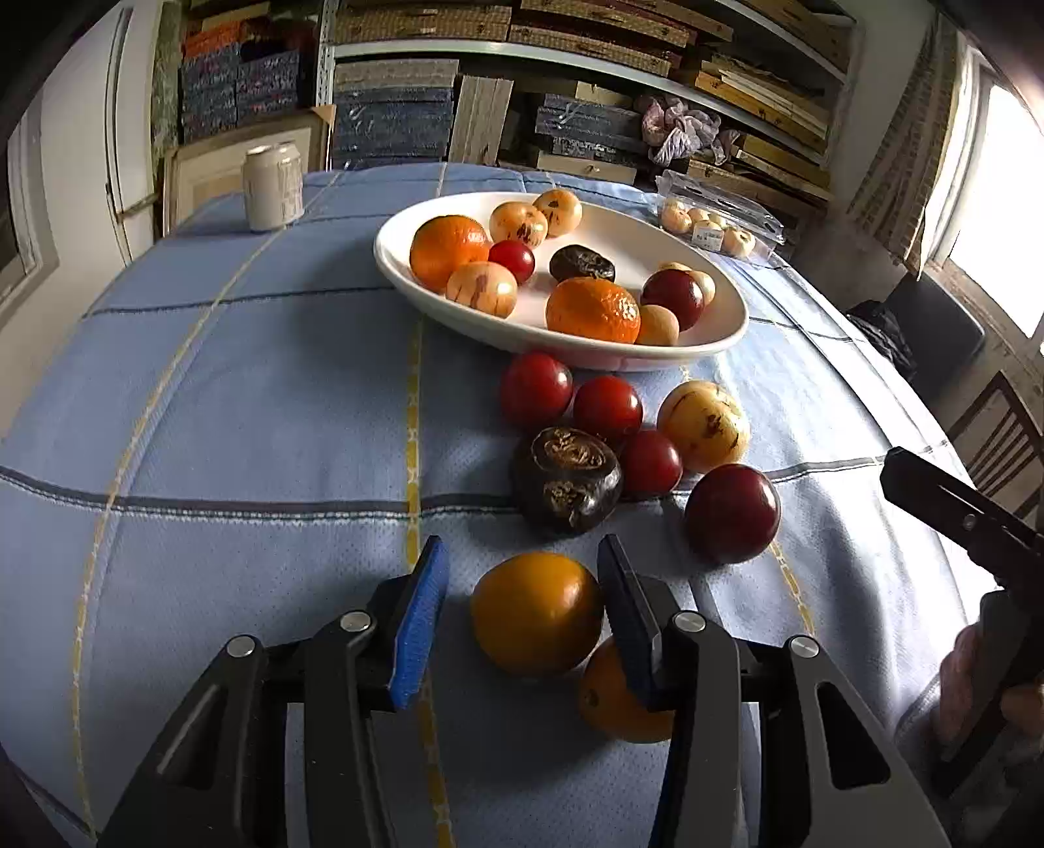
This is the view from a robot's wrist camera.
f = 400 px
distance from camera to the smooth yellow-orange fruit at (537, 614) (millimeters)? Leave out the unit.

96

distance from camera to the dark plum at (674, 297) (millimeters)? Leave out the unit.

218

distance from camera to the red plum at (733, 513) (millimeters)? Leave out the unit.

133

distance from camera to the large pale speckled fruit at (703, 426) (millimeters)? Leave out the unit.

152

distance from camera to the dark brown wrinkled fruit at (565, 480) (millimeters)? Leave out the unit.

138

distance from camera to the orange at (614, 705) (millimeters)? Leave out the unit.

86

